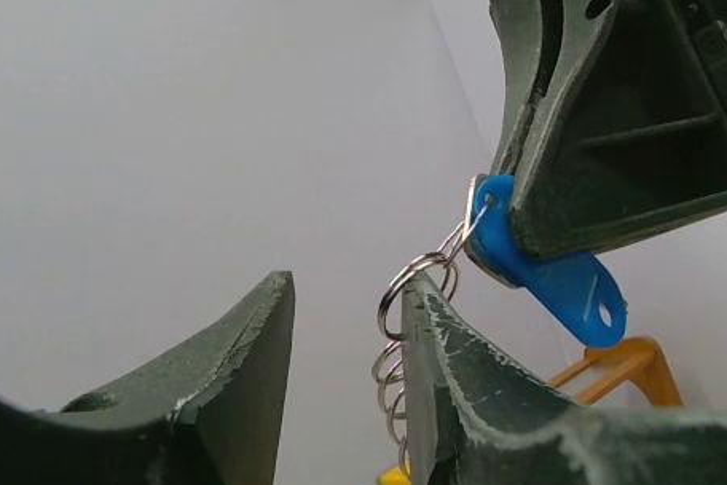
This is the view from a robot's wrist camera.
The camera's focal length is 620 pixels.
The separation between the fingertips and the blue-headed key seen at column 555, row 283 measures 5 cm.
